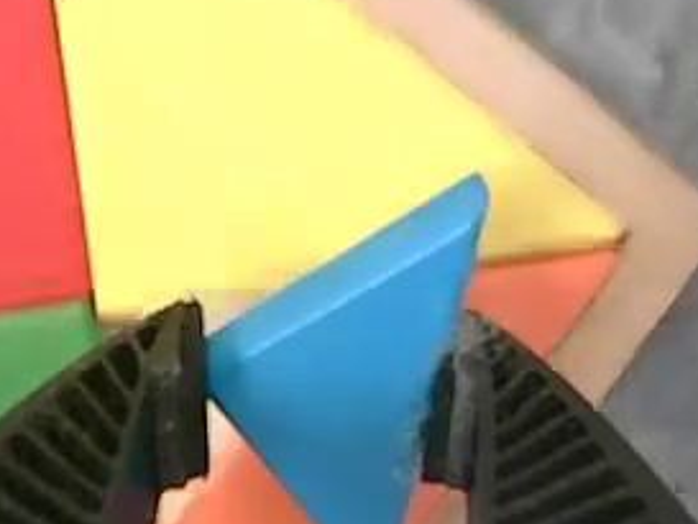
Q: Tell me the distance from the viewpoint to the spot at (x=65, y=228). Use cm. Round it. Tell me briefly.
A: From the lens, the spot at (x=65, y=228) is about 14cm away.
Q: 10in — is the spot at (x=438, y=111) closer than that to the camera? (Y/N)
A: Y
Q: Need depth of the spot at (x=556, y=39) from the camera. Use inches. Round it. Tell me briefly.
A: The z-distance from the camera to the spot at (x=556, y=39) is 6in.
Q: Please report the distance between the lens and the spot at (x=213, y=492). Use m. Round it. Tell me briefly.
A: The z-distance from the camera to the spot at (x=213, y=492) is 0.15m.
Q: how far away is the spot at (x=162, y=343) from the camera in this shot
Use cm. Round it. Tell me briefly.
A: In this image, the depth of the spot at (x=162, y=343) is roughly 12cm.
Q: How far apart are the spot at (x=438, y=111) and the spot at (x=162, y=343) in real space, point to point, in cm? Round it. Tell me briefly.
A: The 3D distance between the spot at (x=438, y=111) and the spot at (x=162, y=343) comes to 5cm.
